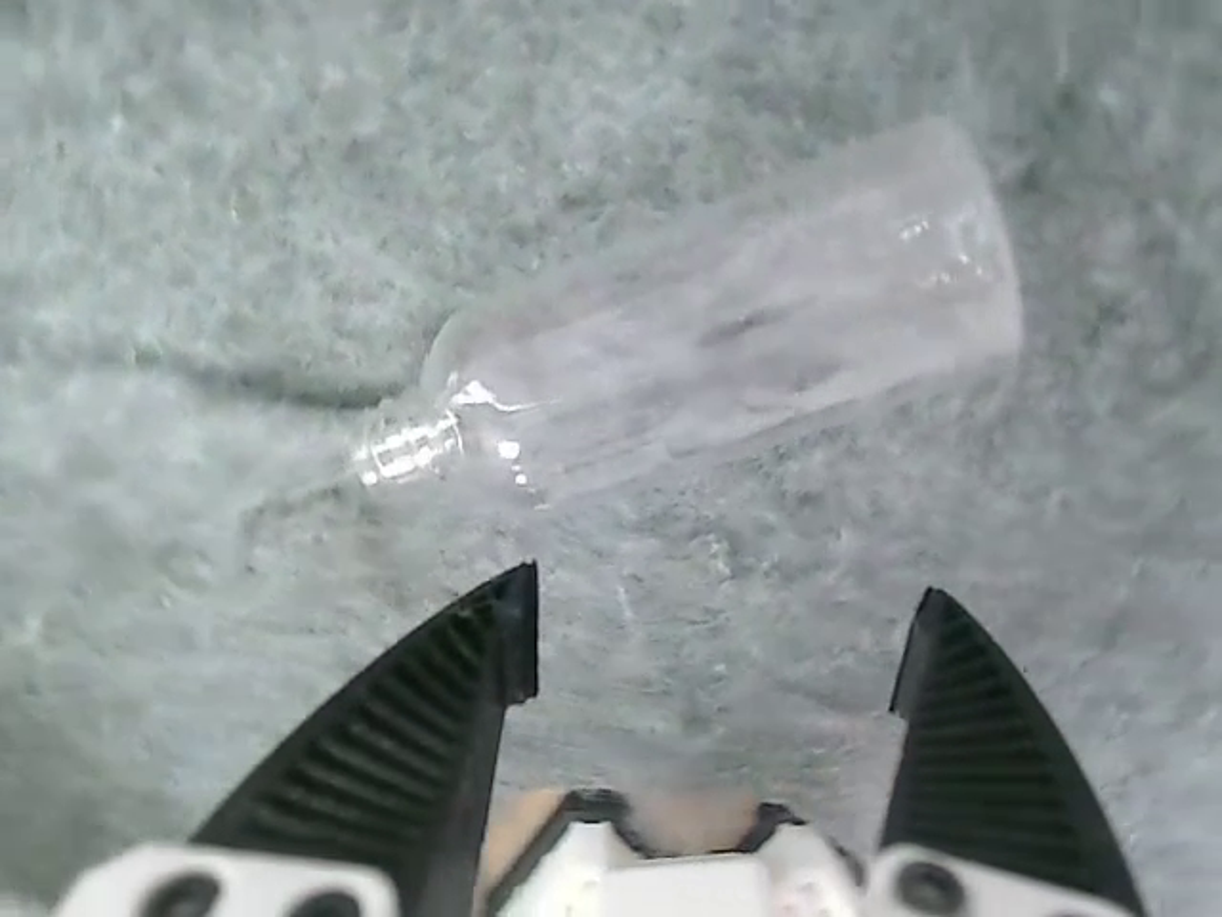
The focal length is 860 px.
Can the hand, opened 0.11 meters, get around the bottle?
yes
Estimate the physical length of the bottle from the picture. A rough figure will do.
0.14 meters, roughly.
